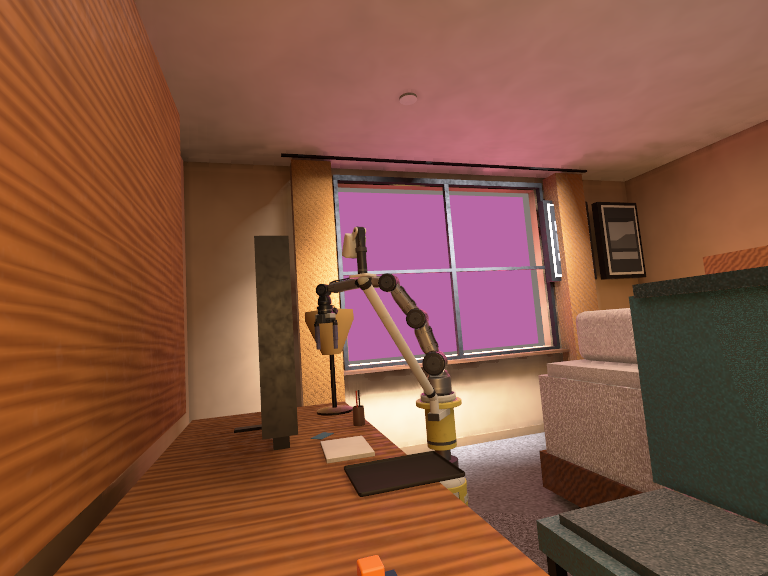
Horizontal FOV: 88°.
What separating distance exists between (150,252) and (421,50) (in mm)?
1774

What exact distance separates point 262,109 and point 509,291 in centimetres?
298.2

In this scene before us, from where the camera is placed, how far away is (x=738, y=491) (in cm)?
116.3

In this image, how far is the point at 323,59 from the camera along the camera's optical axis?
2.24m

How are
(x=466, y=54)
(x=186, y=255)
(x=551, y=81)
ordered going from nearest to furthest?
(x=466, y=54), (x=551, y=81), (x=186, y=255)

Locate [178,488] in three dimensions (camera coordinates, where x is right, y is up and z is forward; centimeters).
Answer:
(-59.6, -58.2, 115.0)

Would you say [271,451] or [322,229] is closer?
[271,451]

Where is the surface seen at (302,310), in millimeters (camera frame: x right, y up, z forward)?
(-670, -185, 3260)

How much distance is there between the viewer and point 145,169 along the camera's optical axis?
5.042 feet

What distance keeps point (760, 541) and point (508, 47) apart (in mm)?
2382

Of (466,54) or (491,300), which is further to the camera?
(491,300)

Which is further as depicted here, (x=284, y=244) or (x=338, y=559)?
(x=284, y=244)

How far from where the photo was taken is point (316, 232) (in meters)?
3.37

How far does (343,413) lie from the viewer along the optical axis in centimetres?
200.9

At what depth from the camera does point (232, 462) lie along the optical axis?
1.35 metres

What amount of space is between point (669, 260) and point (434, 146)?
291.2cm

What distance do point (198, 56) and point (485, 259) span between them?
3119mm

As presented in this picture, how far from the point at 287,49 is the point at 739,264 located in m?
3.46

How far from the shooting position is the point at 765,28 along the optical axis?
2252 mm

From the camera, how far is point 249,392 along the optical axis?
3.32 m

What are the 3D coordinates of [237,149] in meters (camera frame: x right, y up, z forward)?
(-1.197, 1.131, 3.239)

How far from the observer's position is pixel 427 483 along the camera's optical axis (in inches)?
41.25

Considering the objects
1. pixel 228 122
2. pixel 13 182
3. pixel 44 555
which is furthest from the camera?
pixel 228 122
